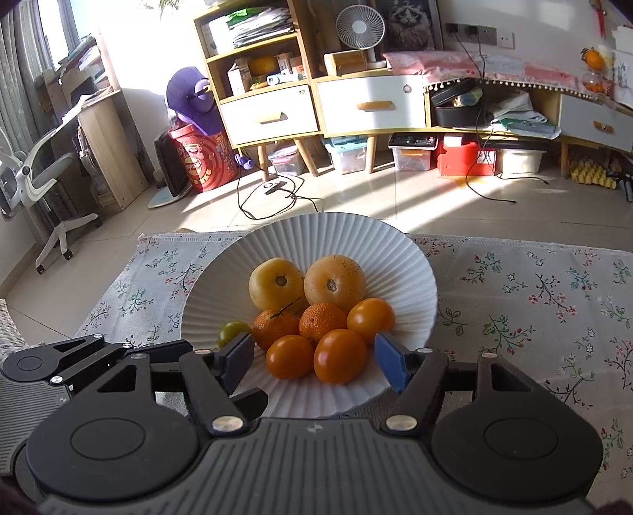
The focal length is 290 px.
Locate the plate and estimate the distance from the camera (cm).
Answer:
(400, 254), 24.2 cm

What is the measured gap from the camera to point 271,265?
0.24 meters

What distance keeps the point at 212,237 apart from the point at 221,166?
1.02 m

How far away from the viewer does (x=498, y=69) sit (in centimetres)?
66.6

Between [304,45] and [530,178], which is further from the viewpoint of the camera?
[530,178]

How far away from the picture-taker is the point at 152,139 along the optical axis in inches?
55.99

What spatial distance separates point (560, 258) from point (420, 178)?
2.767 ft

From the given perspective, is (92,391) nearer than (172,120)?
Yes

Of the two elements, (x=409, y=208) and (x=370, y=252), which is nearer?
(x=370, y=252)

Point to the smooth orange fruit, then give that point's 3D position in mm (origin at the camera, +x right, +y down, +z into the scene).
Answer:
[340, 355], at (16, 52, 170)

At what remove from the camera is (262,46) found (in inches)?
32.39

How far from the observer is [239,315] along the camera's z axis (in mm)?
249

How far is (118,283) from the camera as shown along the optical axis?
35.0cm

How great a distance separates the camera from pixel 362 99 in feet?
2.83

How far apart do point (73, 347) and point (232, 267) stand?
0.17m

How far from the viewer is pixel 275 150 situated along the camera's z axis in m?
1.13

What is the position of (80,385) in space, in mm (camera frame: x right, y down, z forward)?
(-121, 60, 108)

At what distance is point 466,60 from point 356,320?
3.320ft

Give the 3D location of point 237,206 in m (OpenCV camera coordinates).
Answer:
(-0.297, -0.243, 1.109)
